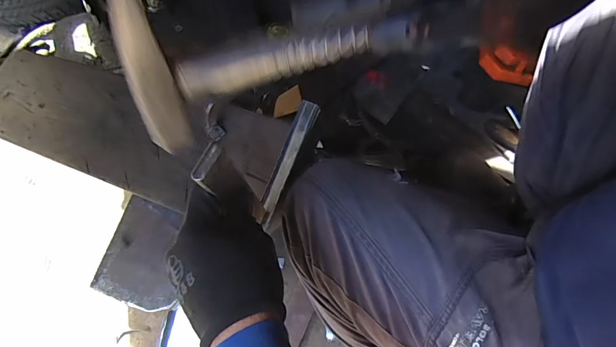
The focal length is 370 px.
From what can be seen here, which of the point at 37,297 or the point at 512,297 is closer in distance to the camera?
the point at 512,297

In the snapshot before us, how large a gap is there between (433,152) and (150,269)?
588 millimetres

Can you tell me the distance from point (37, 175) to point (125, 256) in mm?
460

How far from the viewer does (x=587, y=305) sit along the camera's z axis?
265 millimetres

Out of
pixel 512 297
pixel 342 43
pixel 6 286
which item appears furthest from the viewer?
pixel 6 286

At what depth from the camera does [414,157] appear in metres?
0.776

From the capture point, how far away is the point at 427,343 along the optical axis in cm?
34.7

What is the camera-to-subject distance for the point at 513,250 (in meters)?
0.372

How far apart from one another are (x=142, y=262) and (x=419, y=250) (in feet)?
1.147

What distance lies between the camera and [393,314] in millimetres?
357

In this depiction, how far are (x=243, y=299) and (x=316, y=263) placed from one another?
14.5 cm

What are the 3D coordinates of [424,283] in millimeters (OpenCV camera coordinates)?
(109, 103, 344)

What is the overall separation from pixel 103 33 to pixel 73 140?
0.382m

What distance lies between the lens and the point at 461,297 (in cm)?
32.8

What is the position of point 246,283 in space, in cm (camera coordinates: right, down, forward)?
(-4.6, 8.3, 27.7)

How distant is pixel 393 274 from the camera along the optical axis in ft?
1.163

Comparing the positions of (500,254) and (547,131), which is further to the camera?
(547,131)

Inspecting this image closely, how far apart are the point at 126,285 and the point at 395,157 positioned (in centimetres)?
54.7

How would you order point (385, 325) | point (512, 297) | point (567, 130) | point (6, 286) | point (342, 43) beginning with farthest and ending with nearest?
point (6, 286) → point (567, 130) → point (385, 325) → point (512, 297) → point (342, 43)

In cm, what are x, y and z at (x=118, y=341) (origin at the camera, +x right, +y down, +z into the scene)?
(-35.9, 32.0, 69.5)

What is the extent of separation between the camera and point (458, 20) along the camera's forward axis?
0.203 metres

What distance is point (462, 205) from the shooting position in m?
0.423

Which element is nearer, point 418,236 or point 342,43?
point 342,43
